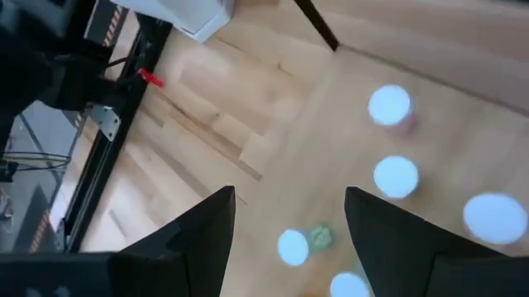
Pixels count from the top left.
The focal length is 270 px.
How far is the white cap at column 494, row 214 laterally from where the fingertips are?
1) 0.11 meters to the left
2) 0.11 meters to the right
2
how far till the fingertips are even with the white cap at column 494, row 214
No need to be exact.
0.03 meters
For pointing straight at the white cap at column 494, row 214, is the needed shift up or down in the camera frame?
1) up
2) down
2
